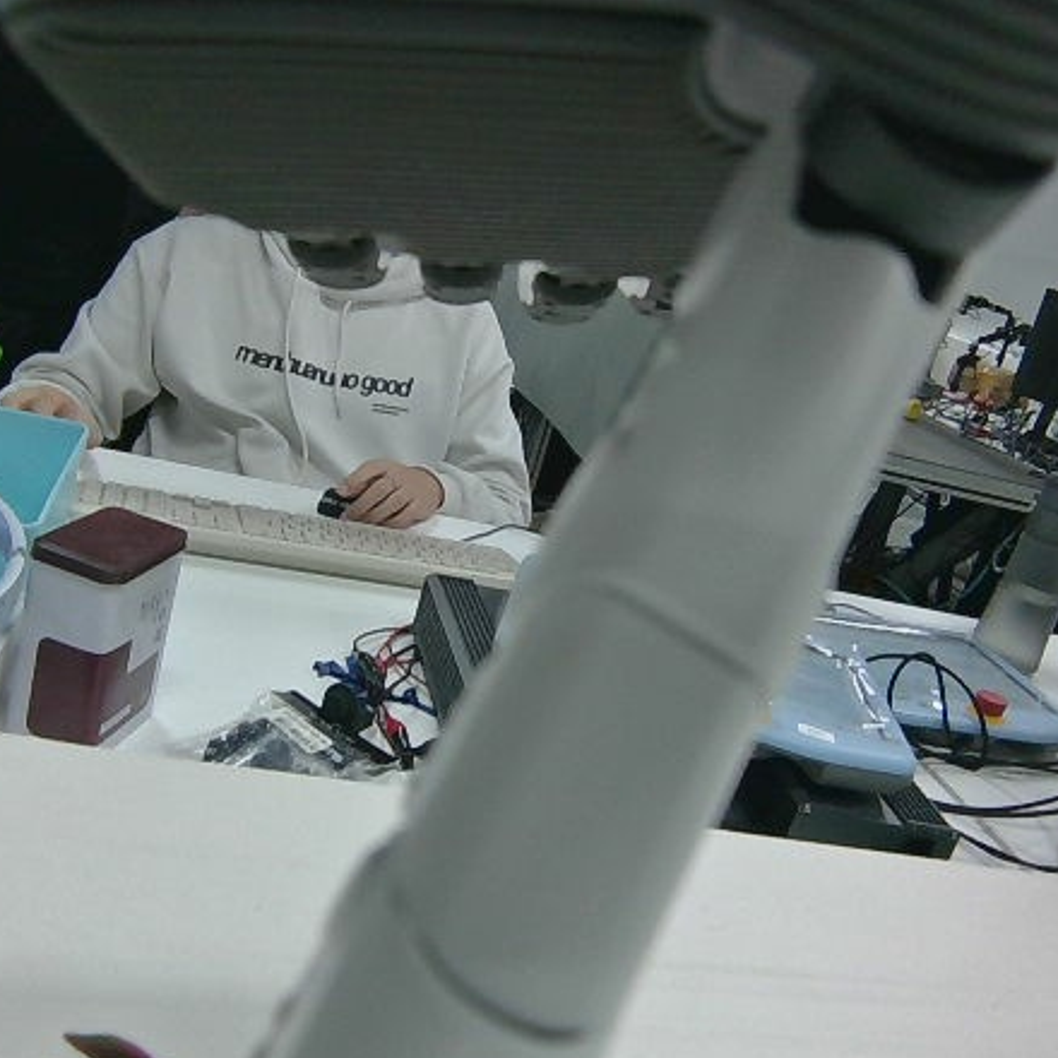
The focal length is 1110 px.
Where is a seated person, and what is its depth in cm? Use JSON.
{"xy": [294, 364], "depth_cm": 139.7}
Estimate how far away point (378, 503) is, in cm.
116.6
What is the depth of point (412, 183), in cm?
9.8
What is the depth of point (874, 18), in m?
0.065
